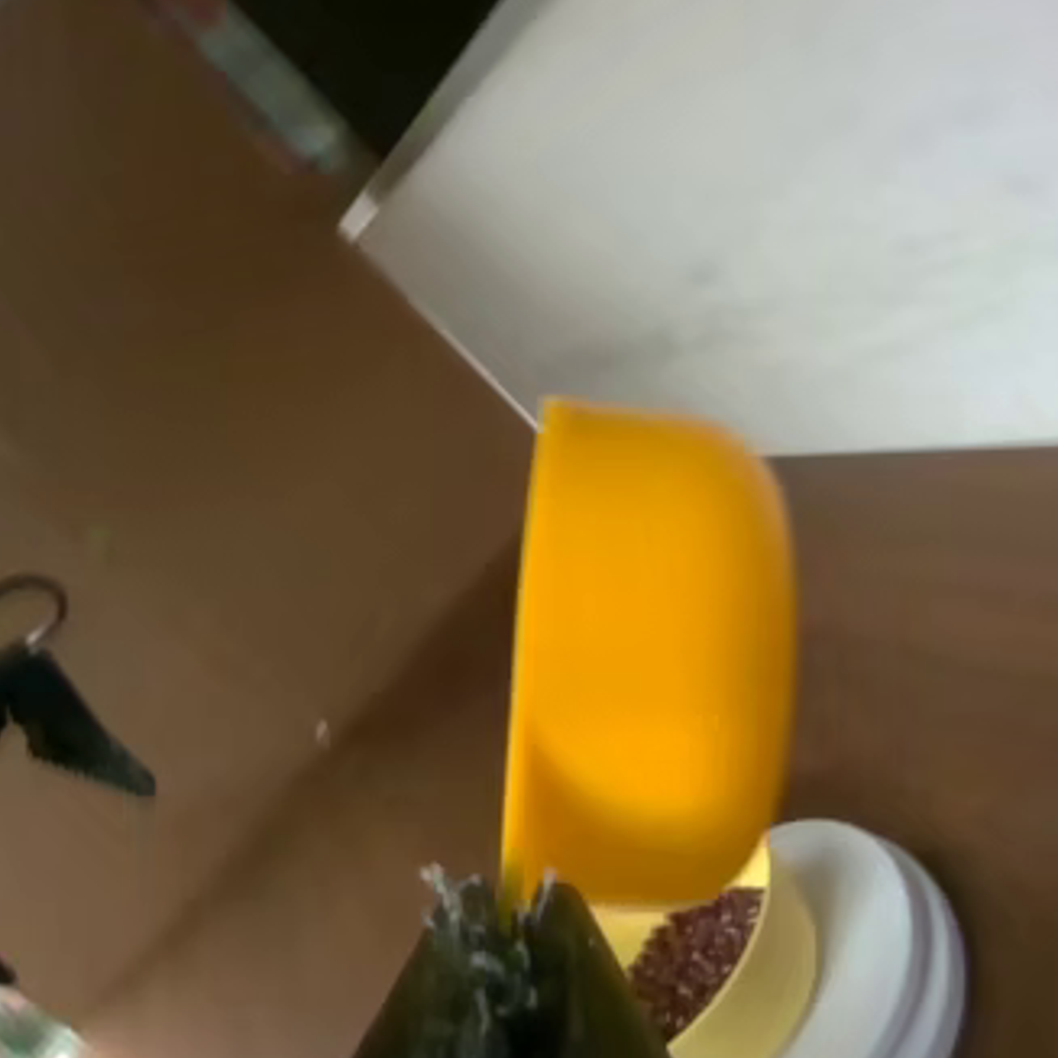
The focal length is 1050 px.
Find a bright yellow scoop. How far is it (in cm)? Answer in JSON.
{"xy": [655, 609], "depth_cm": 11.3}
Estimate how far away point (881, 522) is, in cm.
64.9
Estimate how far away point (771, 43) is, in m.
0.500
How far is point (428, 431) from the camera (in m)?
1.195
